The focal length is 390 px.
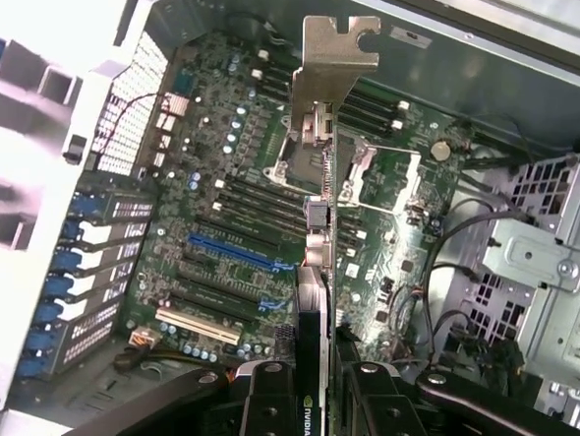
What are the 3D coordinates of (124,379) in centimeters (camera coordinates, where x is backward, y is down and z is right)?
(-32.8, 13.7, -14.1)

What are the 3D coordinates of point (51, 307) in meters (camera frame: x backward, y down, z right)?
(-0.276, 0.064, -0.170)

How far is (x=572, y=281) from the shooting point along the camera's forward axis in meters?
0.320

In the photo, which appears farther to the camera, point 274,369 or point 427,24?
point 427,24

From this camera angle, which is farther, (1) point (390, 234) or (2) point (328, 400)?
(1) point (390, 234)

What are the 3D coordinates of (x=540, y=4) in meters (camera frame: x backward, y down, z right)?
(-0.420, -0.236, 0.277)

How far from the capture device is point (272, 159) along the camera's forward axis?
1.299 feet

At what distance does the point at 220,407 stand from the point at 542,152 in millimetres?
431

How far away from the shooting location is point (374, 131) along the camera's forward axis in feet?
1.291

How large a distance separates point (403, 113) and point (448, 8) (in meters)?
0.143

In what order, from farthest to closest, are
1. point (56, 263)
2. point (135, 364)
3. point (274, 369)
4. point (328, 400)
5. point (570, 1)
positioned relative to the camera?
point (570, 1), point (135, 364), point (56, 263), point (328, 400), point (274, 369)

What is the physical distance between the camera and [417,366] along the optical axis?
392 millimetres

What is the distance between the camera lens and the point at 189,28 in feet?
1.060

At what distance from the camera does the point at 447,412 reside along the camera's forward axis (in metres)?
0.093

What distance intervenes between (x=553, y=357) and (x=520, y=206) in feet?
0.480

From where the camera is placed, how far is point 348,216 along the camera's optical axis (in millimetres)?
396

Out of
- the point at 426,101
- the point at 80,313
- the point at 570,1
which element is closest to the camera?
the point at 80,313

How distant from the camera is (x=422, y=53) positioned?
0.974ft

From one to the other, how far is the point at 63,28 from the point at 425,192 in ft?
1.377

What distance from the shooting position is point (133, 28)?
0.259 metres

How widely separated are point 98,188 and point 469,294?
0.374 meters

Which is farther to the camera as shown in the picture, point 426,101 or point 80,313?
point 426,101

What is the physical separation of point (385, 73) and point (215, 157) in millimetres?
184
